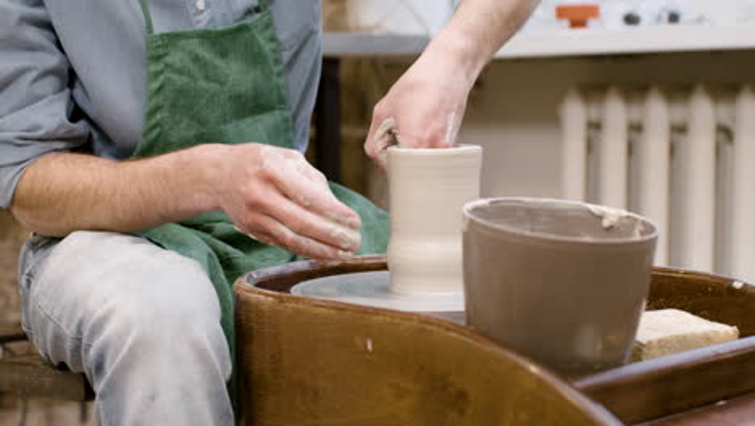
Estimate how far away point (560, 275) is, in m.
1.284
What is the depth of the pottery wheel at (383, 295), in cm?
154.9
